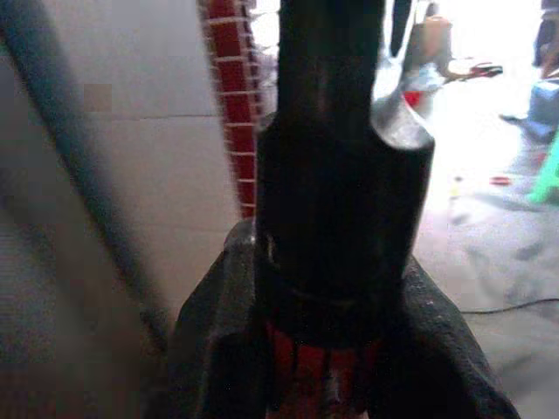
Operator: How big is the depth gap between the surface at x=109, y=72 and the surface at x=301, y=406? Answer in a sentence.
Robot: Measured from the camera, the surface at x=109, y=72 sits behind the surface at x=301, y=406 by 518 millimeters.
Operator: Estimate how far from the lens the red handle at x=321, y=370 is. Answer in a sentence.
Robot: In this image, the depth of the red handle at x=321, y=370 is roughly 62 millimeters.
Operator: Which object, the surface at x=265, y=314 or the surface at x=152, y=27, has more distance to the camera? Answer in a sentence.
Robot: Of the two, the surface at x=265, y=314 and the surface at x=152, y=27, the farther is the surface at x=152, y=27.
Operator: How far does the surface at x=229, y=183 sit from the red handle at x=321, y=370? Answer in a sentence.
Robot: The real-world distance between the red handle at x=321, y=370 and the surface at x=229, y=183 is approximately 576 millimeters.
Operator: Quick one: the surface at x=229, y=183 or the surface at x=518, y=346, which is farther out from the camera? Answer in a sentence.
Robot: Depth comparison of the surface at x=518, y=346 and the surface at x=229, y=183: the farther is the surface at x=518, y=346.
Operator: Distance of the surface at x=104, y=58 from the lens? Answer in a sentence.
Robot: The scene depth at the surface at x=104, y=58 is 574 millimeters.
